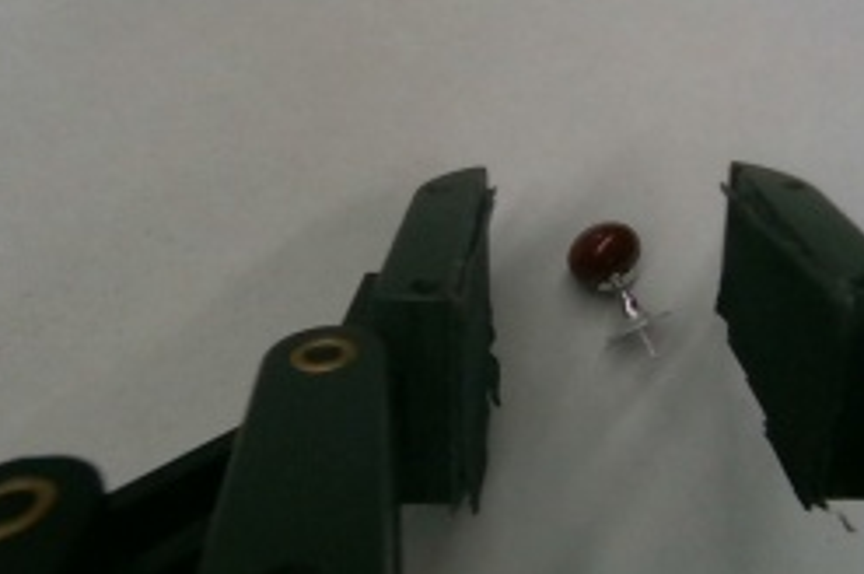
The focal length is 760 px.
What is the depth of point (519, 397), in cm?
10.8
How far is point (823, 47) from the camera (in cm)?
14.2
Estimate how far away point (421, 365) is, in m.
0.069
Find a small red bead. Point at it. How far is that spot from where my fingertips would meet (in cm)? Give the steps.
Where the fingertips would meet: pixel (597, 229), depth ≈ 11.2 cm
Small red bead: pixel (606, 246), depth ≈ 11.0 cm
Ahead = object depth - fingertip depth = 11.0 - 11.2 = -0.2 cm
Right of the fingertips ≈ 0.1 cm
Down from the fingertips ≈ 0.2 cm
Straight-line distance = sqrt(ahead^2 + right^2 + down^2) = sqrt((-0.2)^2 + 0.1^2 + 0.2^2) = 0.3 cm
